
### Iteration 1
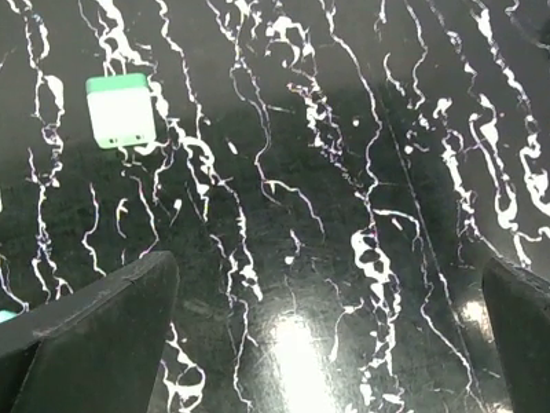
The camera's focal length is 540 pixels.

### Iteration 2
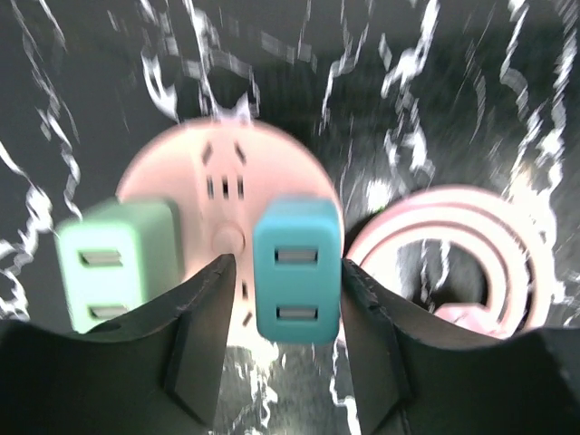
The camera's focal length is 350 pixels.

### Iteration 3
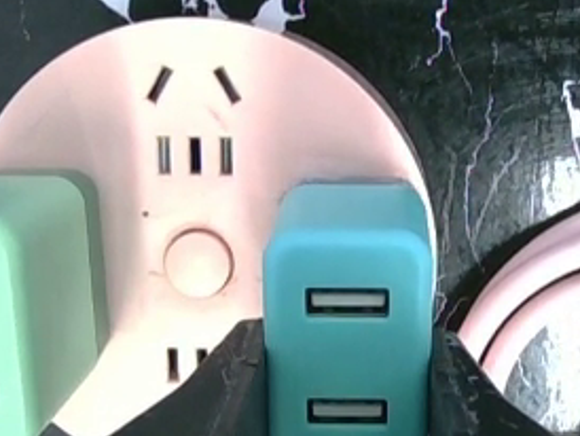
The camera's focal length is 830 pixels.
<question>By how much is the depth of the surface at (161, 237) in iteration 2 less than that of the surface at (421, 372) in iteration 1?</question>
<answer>25.7 centimetres</answer>
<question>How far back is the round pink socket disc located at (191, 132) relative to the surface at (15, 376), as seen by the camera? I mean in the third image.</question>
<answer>around 2.4 centimetres</answer>
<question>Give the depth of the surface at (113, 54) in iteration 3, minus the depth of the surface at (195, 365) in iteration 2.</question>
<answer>7.2 centimetres</answer>
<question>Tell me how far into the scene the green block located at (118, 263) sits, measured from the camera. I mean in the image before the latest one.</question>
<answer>around 11.2 centimetres</answer>
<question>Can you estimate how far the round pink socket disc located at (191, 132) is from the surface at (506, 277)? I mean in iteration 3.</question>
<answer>around 8.1 centimetres</answer>
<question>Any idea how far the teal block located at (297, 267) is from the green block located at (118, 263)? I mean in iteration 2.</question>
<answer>around 5.7 centimetres</answer>
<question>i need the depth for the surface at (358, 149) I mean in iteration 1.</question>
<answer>around 42.8 centimetres</answer>
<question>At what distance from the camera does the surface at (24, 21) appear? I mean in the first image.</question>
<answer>around 41.9 centimetres</answer>
